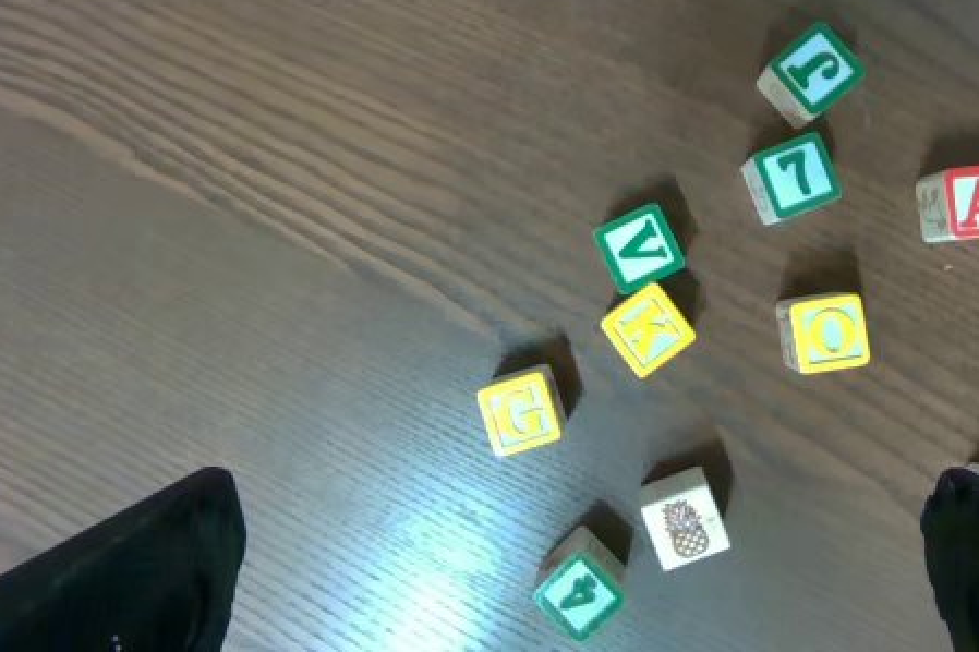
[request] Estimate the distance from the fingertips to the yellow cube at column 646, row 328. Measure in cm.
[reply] 20.6 cm
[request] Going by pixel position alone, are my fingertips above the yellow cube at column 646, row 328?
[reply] no
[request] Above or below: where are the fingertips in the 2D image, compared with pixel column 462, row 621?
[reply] above
